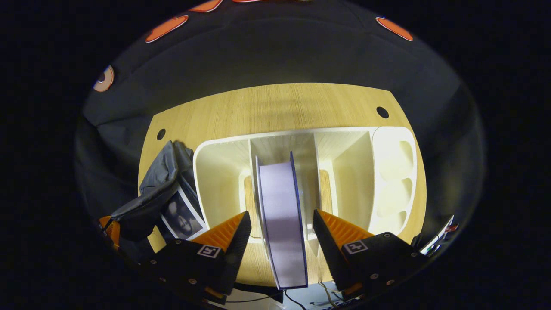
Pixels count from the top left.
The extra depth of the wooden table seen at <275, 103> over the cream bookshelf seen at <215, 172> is 15.1 centimeters.
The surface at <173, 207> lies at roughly 27.9 centimeters from the camera.
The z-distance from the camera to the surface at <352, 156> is 20.9 centimeters.
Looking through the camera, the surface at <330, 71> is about 31.4 centimeters away.
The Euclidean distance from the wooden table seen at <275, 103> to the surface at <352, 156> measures 28.3 centimeters.
